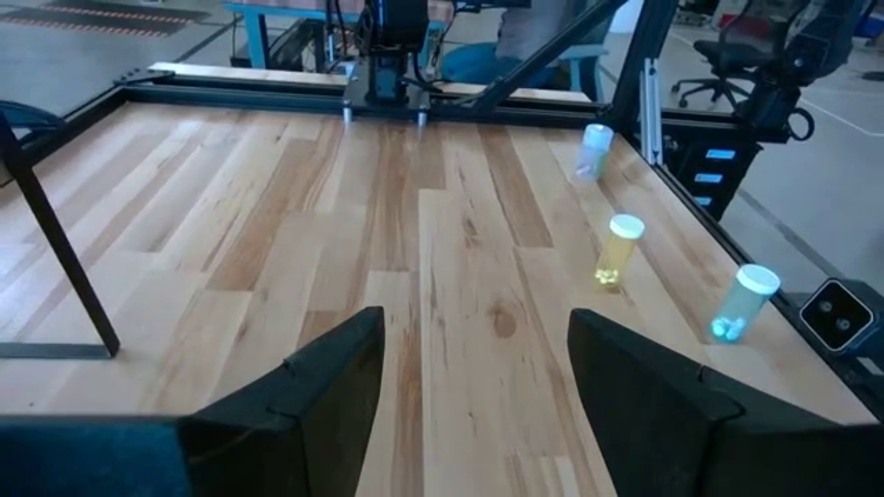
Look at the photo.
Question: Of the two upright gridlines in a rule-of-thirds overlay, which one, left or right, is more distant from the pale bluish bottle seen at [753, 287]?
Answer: left

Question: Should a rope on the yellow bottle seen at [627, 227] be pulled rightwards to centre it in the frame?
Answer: no

